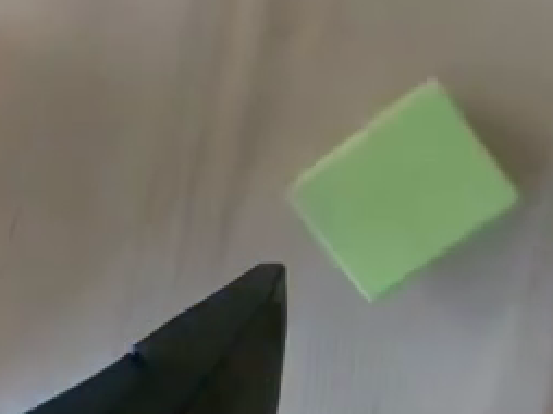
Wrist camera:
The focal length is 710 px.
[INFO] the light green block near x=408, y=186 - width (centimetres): 3.6
